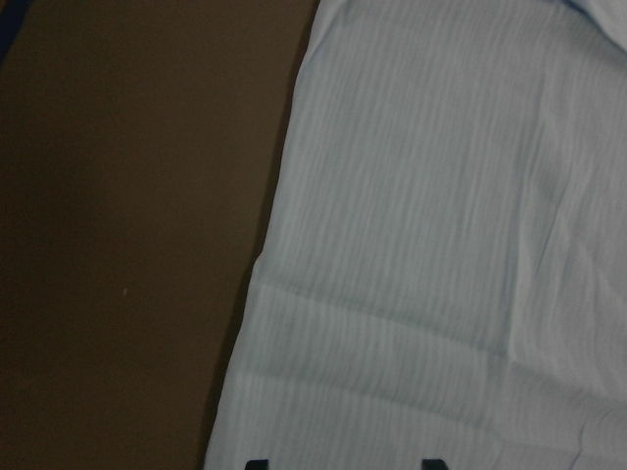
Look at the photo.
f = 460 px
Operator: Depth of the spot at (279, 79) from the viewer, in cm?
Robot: The spot at (279, 79) sits about 24.1 cm away.
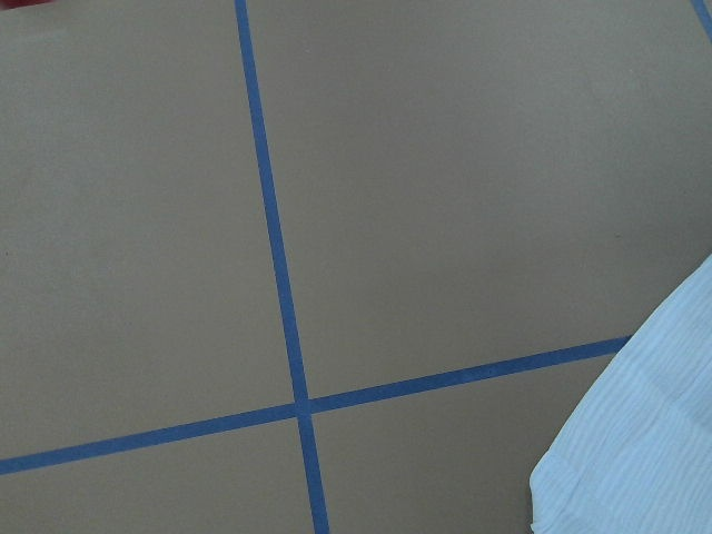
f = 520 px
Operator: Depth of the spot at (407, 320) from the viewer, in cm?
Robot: The spot at (407, 320) sits about 38.2 cm away.
